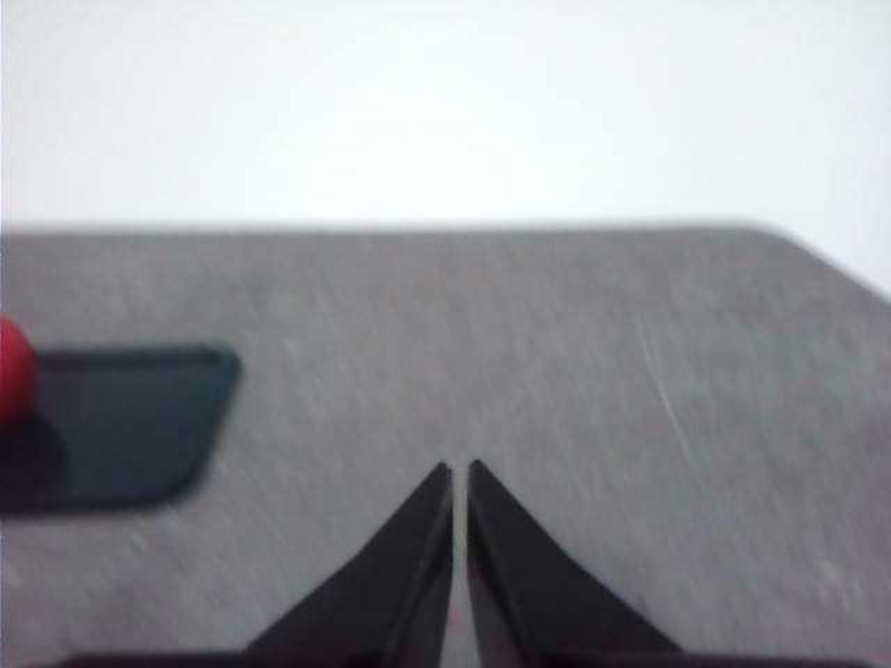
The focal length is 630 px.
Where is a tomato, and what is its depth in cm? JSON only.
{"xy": [10, 368], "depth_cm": 35.8}
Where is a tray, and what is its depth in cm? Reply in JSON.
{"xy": [117, 425], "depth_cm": 38.9}
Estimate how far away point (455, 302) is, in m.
0.570
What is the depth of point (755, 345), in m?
0.519
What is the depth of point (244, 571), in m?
0.303
